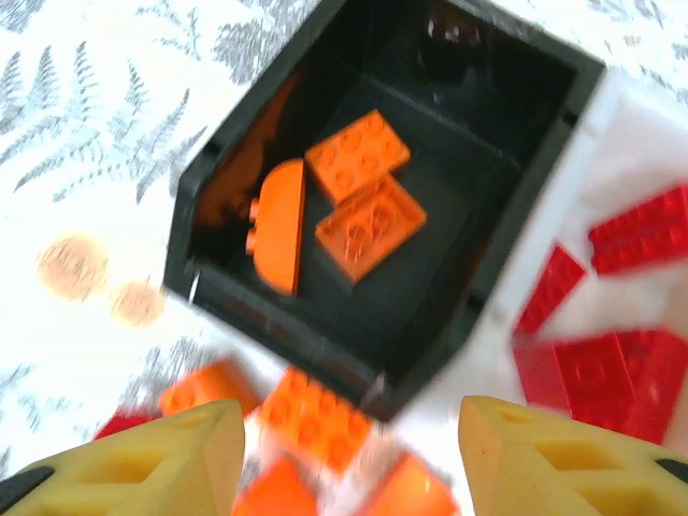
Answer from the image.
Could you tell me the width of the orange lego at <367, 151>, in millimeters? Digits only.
32
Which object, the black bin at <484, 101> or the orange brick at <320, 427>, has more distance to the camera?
black bin
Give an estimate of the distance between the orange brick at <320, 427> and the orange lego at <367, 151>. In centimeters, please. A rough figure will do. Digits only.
14
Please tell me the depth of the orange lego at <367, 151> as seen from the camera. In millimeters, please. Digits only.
221
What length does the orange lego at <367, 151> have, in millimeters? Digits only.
49
